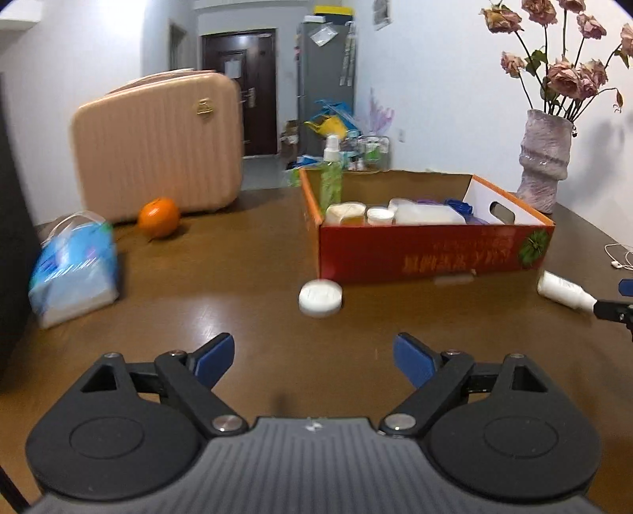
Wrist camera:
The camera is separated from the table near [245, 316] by 26.7 cm.
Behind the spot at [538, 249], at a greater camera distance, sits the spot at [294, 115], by 387.3 cm.
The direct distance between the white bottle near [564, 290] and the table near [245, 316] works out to 36.3 cm.
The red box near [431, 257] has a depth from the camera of 29.9 cm.
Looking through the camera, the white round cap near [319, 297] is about 27.5 cm away.
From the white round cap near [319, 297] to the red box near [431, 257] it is 12.8 cm.
